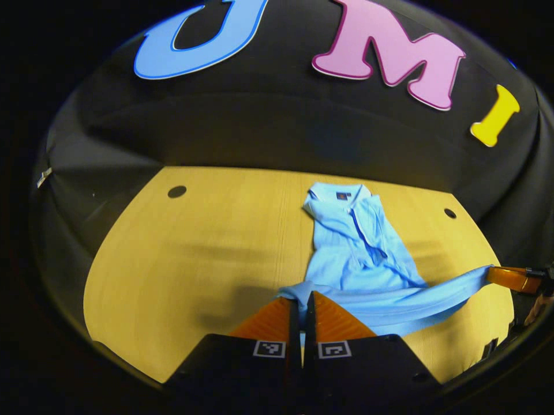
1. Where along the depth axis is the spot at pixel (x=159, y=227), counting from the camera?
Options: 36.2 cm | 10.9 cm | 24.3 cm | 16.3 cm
36.2 cm
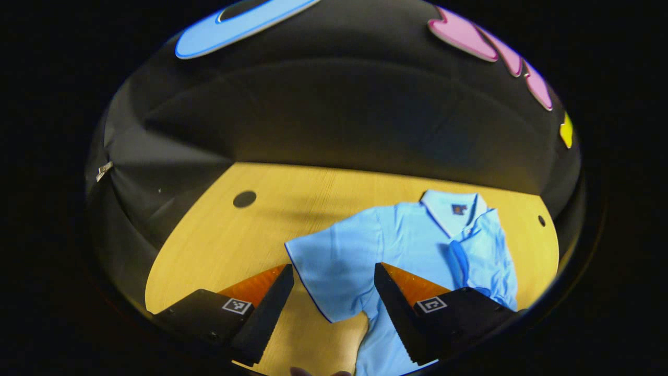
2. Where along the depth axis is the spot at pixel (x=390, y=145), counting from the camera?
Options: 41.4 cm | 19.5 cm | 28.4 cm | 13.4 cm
28.4 cm
